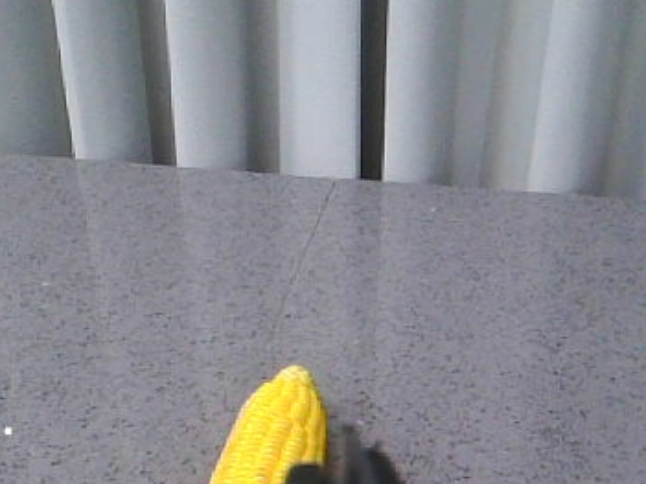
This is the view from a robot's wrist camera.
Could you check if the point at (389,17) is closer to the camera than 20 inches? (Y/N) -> N
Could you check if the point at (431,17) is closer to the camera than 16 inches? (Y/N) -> N
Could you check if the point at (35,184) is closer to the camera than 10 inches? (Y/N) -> N
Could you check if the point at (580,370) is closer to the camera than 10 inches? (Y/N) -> N
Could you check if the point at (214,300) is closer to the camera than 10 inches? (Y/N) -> N
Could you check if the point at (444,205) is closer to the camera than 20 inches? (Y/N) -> N
